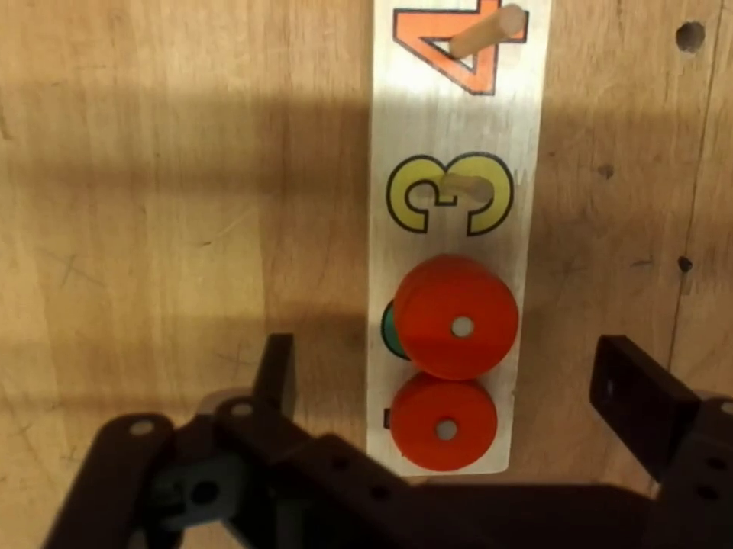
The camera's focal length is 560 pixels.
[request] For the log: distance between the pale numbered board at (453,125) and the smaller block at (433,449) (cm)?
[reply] 10.8 centimetres.
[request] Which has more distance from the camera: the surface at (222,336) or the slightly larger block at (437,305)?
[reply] The surface at (222,336).
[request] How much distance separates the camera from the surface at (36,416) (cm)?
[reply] 19.9 centimetres.
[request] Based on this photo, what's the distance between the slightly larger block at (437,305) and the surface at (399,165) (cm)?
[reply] 4.6 centimetres.
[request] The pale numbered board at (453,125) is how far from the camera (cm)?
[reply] 17.8 centimetres.
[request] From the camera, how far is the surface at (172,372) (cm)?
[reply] 20.0 centimetres.
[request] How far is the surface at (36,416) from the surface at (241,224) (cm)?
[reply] 10.5 centimetres.
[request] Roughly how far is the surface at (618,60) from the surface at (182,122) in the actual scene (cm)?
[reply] 14.4 centimetres.
